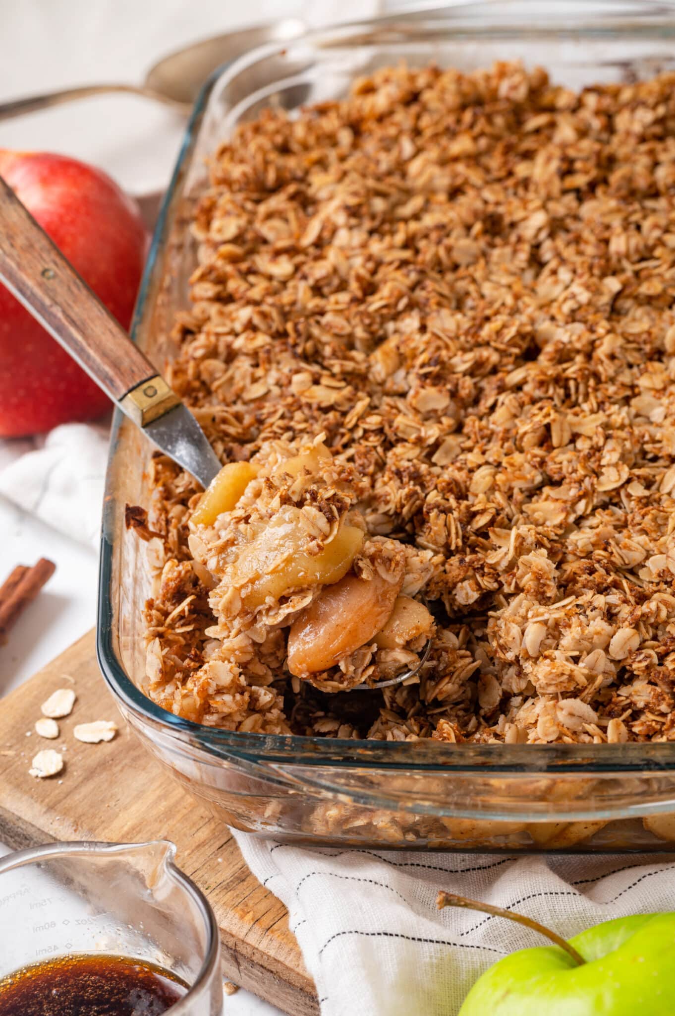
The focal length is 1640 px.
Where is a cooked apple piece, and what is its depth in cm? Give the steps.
Position in the image: (291, 561)
Edges: (237, 575), (363, 541)
Apparent span = √((363 − 237)² + (575 − 541)²) = 131 px
Physical span ≈ 3.5 cm
Depth = focal length × physical span ÷ apparent span = 1640 × 3.5 ÷ 131 = 43.8 cm
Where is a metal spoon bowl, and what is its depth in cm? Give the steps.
Position in the image: (398, 676)
Edges: (350, 691), (430, 647)
Apparent span = √((430 − 350)² + (691 − 647)²) = 91 px
Physical span ≈ 2.5 cm
Depth = focal length × physical span ÷ apparent span = 1640 × 2.5 ÷ 91 = 45.1 cm
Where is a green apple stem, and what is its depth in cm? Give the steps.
Position in the image: (510, 917)
Edges: (439, 892), (585, 960)
Apparent span = √((585 − 439)² + (960 − 892)²) = 161 px
Physical span ≈ 4.1 cm
Depth = focal length × physical span ÷ apparent span = 1640 × 4.1 ÷ 161 = 41.8 cm
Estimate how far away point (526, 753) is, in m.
0.41
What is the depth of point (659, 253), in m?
0.56
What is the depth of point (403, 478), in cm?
49.7
